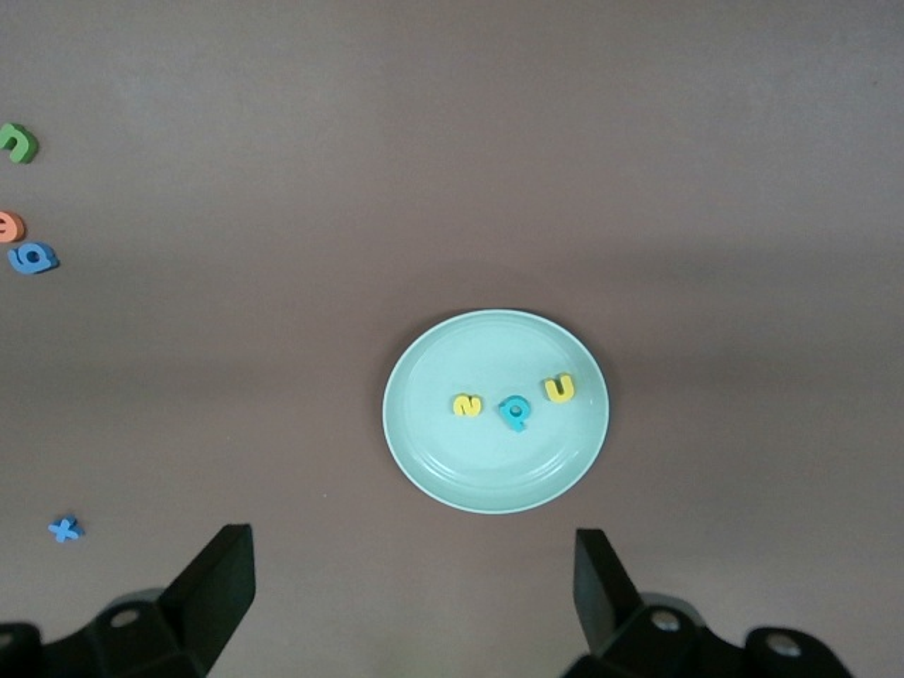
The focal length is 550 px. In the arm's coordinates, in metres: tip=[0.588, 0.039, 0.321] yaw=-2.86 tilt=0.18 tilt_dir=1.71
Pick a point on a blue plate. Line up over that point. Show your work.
Blue plate: pixel (506, 459)
Where the gripper would land: (448, 301)
Error right in the image ≈ 0.052 m
Error up in the image ≈ -0.152 m
Image right, in the arm's axes = (cos(yaw), sin(yaw)) = (cos(-2.86), sin(-2.86)) = (-0.961, -0.278)
Image up, in the arm's axes = (-sin(yaw), cos(yaw)) = (0.278, -0.961)
Move = error right × image right + error up × image up = 0.052 × (-0.961, -0.278) + (-0.152) × (0.278, -0.961) = (-0.092, 0.132) m
New position = tip + move = (0.588, 0.039) + (-0.092, 0.132) = (0.496, 0.171) m
Distance to move = √((-0.092)² + 0.132²) = 0.161 m
Lined up already (within 0.02 m)? 0.161 ≥ 0.02, so no
